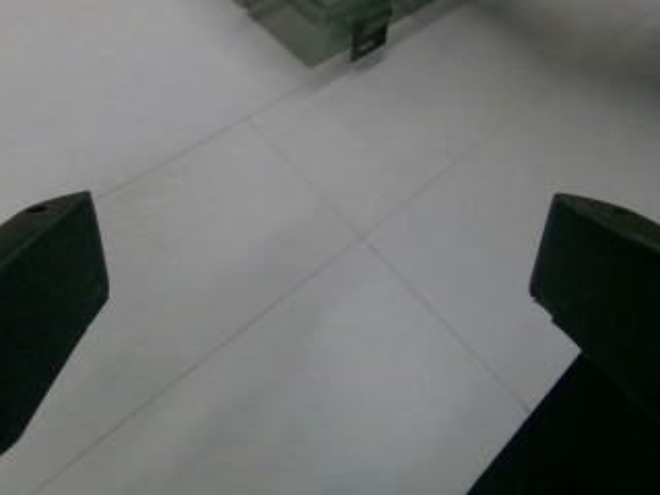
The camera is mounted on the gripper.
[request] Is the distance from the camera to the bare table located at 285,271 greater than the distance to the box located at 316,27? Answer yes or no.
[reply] No
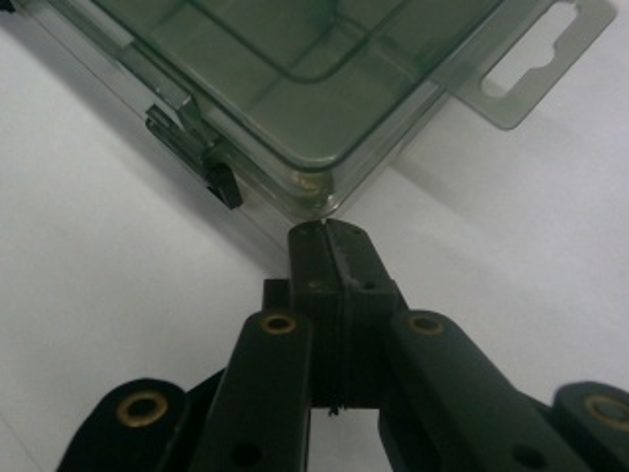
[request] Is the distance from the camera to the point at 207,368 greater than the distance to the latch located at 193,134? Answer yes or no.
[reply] Yes
